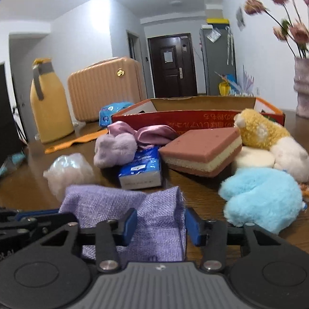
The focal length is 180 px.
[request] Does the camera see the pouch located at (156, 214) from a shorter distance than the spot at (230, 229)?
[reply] no
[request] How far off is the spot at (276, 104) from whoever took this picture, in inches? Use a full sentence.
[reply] Relative to the camera, the spot at (276, 104) sits at a depth of 46.8 in.
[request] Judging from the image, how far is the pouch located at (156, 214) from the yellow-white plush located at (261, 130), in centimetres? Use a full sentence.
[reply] Going straight from the pouch located at (156, 214) to the yellow-white plush located at (261, 130) covers 17.6 cm.
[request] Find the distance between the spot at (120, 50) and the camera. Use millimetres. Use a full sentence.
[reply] Seen from the camera, the spot at (120, 50) lies at a depth of 2786 mm.
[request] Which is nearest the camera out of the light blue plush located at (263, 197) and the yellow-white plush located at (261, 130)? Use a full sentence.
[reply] Depth-wise, of the light blue plush located at (263, 197) and the yellow-white plush located at (261, 130), the nearer is the light blue plush.
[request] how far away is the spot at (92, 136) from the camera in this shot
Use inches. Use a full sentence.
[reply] The spot at (92, 136) lies at roughly 19.2 in from the camera.
